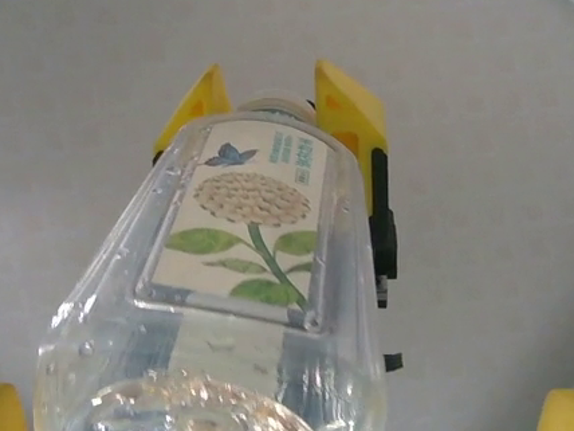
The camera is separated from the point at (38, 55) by 64 cm.
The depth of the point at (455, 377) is 71 cm.
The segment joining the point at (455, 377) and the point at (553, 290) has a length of 18 cm.
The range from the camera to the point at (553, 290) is 72 cm.
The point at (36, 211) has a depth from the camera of 66 cm.
